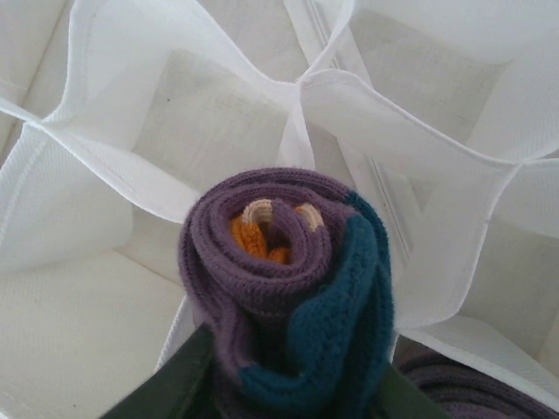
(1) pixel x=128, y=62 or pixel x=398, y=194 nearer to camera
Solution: pixel x=128, y=62
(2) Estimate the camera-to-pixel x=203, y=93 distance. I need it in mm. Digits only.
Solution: 191
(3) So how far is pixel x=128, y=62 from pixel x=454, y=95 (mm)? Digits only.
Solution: 160
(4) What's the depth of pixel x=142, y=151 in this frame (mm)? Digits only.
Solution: 197
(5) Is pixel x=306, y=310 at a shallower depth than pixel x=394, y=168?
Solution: yes
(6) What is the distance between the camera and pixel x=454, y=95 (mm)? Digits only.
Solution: 174
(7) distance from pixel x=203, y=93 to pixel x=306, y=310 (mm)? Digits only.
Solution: 153
